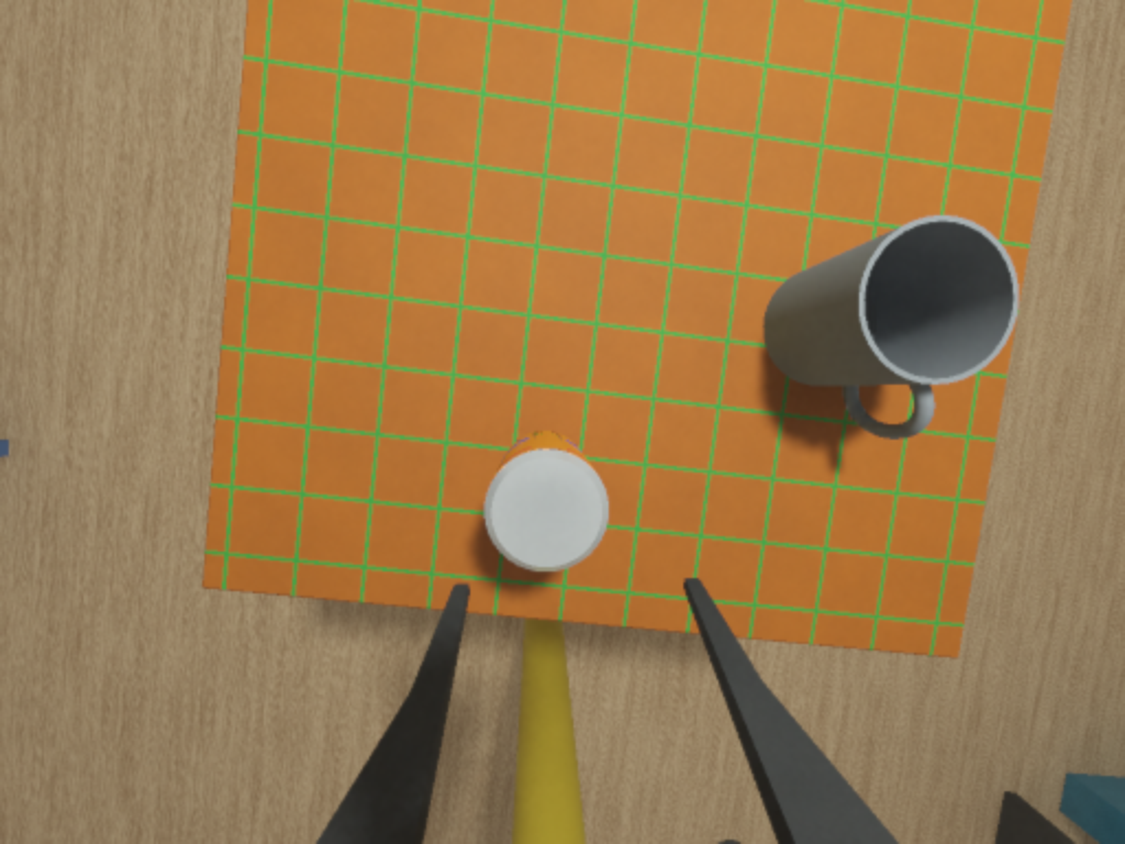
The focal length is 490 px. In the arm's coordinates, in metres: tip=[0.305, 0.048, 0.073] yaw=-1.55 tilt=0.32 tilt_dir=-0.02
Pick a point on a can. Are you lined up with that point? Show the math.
Can: at (546, 504)
Spot straight below the gripper: (562, 512)
Offset right in the image ≈ -0.009 m
Offset up in the image ≈ 0.004 m
Image right, in the arm's axes = (cos(yaw), sin(yaw)) = (cos(-1.55), sin(-1.55)) = (0.021, -1.000)
Image up, in the arm's axes = (-sin(yaw), cos(yaw)) = (1.000, 0.021)
Move = offset right * image right + offset up * image up = -0.009 * (0.021, -1.000) + 0.004 * (1.000, 0.021) = (0.004, 0.009) m
Goal = tip + move = (0.305, 0.048) + (0.004, 0.009) = (0.309, 0.057) m
Length of the move = sqrt(0.004^2 + 0.009^2) = 0.010 m
Lined up (within 0.02 m)? 0.010 < 0.02, so yes
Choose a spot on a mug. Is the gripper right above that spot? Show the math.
Mug: at (912, 315)
Spot straight below the gripper: (562, 512)
Offset right in the image ≈ 0.249 m
Offset up in the image ≈ 0.113 m
Image right, in the arm's axes = (cos(yaw), sin(yaw)) = (cos(-1.55), sin(-1.55)) = (0.021, -1.000)
Image up, in the arm's axes = (-sin(yaw), cos(yaw)) = (1.000, 0.021)
Move = offset right * image right + offset up * image up = 0.249 * (0.021, -1.000) + 0.113 * (1.000, 0.021) = (0.118, -0.247) m
Goal = tip + move = (0.305, 0.048) + (0.118, -0.247) = (0.423, -0.199) m
Length of the move = sqrt(0.118^2 + (-0.247)^2) = 0.274 m
Lined up (within 0.02 m)? 0.274 >= 0.02, so no
